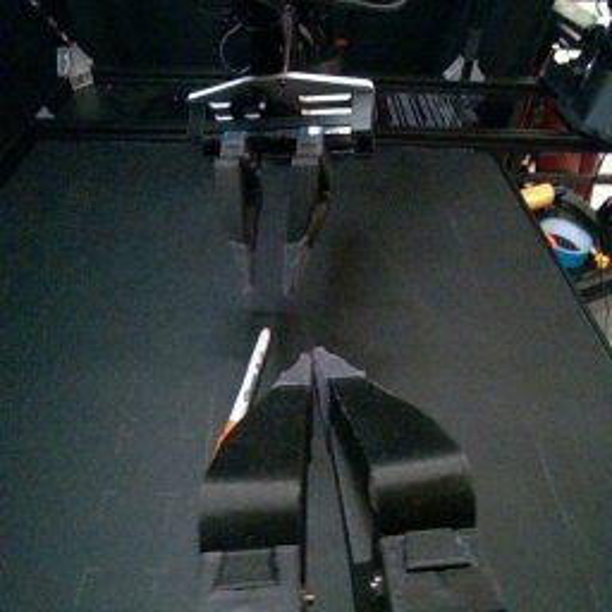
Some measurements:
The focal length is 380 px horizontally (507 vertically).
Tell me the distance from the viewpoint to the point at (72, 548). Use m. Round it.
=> 0.26
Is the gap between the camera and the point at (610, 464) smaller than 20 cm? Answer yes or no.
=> no
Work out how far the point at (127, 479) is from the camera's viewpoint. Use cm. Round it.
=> 29
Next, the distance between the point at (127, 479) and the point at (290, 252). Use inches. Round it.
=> 7
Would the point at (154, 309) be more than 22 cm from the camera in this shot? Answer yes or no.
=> yes
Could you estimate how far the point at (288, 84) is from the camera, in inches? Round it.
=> 10
